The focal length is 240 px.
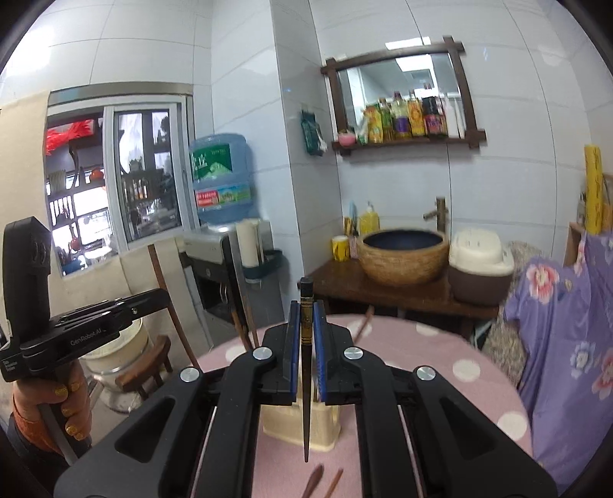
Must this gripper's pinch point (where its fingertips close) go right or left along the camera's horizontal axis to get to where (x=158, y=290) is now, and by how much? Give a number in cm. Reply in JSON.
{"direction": "left", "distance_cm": 12.9}

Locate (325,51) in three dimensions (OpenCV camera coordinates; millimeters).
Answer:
(112, -1124, 1001)

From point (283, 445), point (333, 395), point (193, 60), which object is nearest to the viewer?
point (333, 395)

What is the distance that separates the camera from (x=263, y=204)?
1.050 meters

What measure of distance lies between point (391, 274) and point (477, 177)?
0.633m

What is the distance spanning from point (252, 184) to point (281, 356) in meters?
1.056

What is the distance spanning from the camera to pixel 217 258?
0.881 m

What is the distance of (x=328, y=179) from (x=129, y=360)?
1.132 m

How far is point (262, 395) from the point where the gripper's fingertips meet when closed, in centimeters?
6.7

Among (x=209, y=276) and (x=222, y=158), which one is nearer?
(x=222, y=158)

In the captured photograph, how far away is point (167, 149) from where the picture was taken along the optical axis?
3.222ft

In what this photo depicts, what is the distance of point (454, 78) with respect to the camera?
2.339ft

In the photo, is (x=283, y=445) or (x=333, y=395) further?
(x=283, y=445)

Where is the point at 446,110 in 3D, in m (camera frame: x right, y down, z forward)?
(0.596, -0.583, 0.739)

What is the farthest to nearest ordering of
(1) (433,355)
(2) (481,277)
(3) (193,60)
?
(3) (193,60), (2) (481,277), (1) (433,355)

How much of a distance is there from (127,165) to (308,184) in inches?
34.61

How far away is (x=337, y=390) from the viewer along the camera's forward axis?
0.064 m

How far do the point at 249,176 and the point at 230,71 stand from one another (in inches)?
24.55

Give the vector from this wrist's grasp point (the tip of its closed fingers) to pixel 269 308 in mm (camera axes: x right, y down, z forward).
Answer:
(-179, 257, 978)

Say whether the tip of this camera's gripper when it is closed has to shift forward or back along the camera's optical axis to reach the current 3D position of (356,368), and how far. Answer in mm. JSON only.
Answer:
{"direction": "back", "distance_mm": 58}

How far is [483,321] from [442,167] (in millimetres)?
693

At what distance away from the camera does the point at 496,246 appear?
53.7 centimetres

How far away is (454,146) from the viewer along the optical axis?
0.844 meters

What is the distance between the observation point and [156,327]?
2.986ft

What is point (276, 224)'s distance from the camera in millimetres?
1047

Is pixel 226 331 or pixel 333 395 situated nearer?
pixel 333 395

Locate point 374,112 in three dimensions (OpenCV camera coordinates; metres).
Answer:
(0.320, -0.629, 0.932)
